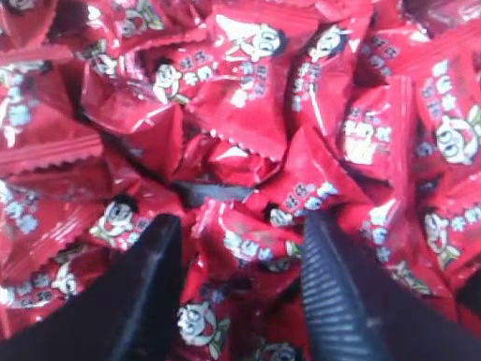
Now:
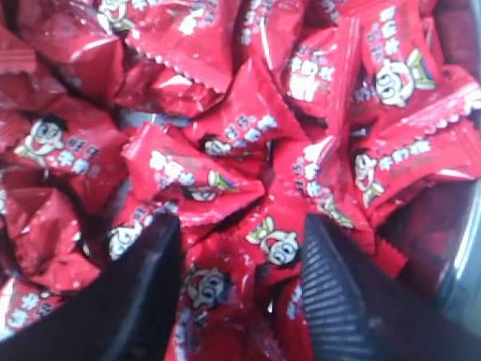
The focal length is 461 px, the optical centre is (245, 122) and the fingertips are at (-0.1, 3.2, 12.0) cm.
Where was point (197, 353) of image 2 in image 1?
out of view
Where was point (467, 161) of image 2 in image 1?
out of view
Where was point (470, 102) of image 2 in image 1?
out of view
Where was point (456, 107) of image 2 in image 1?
out of view
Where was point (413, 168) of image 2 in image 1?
out of view
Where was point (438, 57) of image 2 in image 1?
out of view
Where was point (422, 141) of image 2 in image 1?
out of view
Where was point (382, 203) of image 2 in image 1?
[459, 266]
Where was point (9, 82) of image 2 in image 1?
[80, 169]
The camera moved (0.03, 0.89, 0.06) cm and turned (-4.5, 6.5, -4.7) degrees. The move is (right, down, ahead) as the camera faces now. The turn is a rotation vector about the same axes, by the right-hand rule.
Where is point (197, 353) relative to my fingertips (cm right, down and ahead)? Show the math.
Same point in image 1: out of view, so can't triangulate
Estimated depth: about 11.8 cm
Right of the camera = (x - centre x) * depth / focal length = (197 - 245) * 11.8 / 461 = -1.2 cm
Down from the camera = (y - centre y) * depth / focal length = (353 - 122) * 11.8 / 461 = 5.9 cm
From the fingertips = (right, down, depth) - fingertips = (-1.2, 5.9, 11.8) - (-0.1, 3.2, 12.0) = (-1.1, 2.7, -0.2) cm
Would closing now pinch that exact spot? no
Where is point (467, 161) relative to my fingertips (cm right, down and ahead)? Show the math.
Same point in image 1: out of view, so can't triangulate
Estimated depth: about 11.0 cm
Right of the camera = (x - centre x) * depth / focal length = (467 - 245) * 11.0 / 461 = 5.3 cm
Down from the camera = (y - centre y) * depth / focal length = (161 - 122) * 11.0 / 461 = 0.9 cm
From the fingertips = (right, down, depth) - fingertips = (5.3, 0.9, 11.0) - (-0.1, 3.2, 12.0) = (5.4, -2.3, -1.0) cm
Would closing now pinch that exact spot? no
